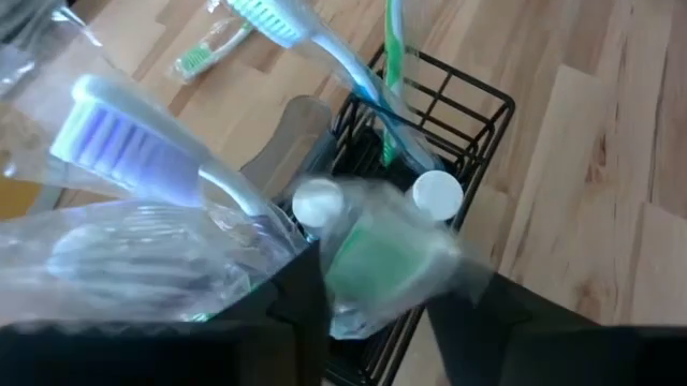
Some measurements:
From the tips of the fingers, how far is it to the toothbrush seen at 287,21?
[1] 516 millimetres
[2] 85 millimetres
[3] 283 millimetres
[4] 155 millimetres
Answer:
[2]
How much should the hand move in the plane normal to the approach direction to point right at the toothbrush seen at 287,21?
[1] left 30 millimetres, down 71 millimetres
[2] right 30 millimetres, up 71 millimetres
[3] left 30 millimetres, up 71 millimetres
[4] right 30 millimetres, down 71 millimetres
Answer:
[3]
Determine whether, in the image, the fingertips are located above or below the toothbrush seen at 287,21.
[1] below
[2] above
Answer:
[1]
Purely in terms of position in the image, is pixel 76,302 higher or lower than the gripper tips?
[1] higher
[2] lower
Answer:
[2]
